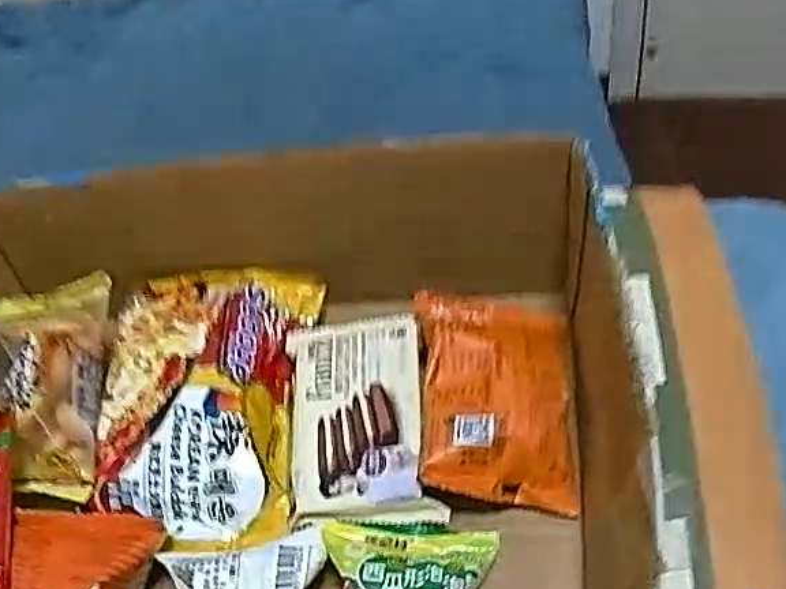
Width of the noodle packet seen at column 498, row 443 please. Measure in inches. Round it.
3 inches
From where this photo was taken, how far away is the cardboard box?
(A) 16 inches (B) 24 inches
(A)
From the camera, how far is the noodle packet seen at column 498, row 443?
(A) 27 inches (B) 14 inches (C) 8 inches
(B)
